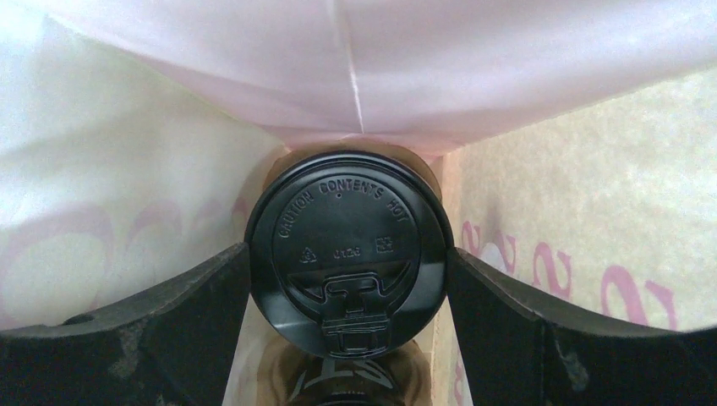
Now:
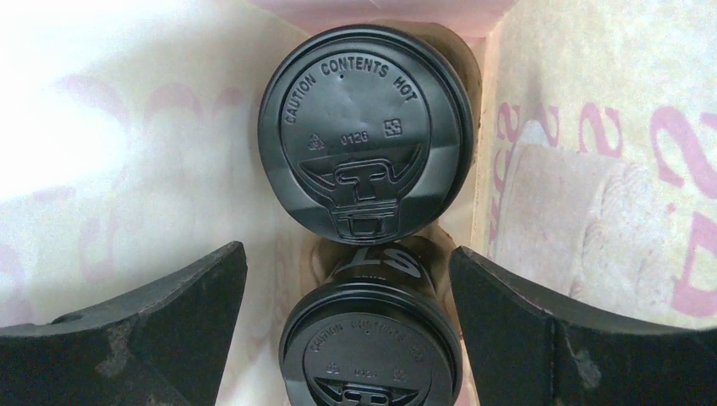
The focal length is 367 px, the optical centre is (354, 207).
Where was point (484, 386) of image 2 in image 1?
on the gripper
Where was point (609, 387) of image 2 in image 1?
on the gripper
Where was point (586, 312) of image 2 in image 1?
on the gripper
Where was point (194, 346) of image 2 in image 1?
on the gripper
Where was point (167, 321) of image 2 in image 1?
on the gripper
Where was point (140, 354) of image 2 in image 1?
on the gripper
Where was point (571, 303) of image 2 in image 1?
on the gripper
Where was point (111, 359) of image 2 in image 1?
on the gripper
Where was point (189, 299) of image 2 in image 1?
on the gripper
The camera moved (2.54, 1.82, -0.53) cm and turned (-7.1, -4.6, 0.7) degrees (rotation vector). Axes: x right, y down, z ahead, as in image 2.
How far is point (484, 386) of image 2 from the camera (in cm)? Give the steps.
Match in image 1: it moves with the camera, so can't triangulate
Depth ≈ 10.9 cm
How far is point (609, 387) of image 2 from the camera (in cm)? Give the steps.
Match in image 1: it moves with the camera, so can't triangulate
Depth ≈ 5.9 cm
